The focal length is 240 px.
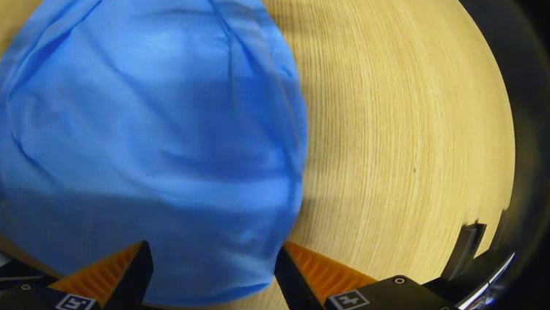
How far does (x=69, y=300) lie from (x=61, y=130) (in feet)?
0.418

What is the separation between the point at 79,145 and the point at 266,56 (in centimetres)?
14.2

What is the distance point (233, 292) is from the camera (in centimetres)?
14.0

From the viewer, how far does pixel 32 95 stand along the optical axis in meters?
0.099

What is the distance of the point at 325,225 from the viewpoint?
0.152 meters

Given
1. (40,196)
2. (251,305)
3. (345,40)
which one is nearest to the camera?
(40,196)

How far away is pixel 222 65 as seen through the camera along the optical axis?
138 millimetres

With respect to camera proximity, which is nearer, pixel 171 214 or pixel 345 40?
pixel 171 214

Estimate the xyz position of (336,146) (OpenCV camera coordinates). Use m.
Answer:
(0.042, -0.006, 0.157)

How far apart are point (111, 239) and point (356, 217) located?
0.170 m

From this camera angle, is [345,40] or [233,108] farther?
[345,40]

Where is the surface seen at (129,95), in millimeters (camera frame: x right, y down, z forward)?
(-89, -43, 122)

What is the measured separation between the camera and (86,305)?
4.8cm

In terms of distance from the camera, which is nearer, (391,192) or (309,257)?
(309,257)

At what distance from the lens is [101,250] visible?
0.380 feet

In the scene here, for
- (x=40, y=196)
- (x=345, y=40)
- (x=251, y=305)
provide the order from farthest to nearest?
(x=345, y=40), (x=251, y=305), (x=40, y=196)

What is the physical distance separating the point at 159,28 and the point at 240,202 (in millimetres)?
146

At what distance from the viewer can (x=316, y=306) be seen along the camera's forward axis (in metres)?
0.079

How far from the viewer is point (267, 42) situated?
147mm

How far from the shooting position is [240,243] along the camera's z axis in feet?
0.452

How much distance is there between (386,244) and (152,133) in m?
0.195

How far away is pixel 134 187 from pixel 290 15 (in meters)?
0.191

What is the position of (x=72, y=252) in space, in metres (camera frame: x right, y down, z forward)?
(-0.138, 0.086, 0.109)
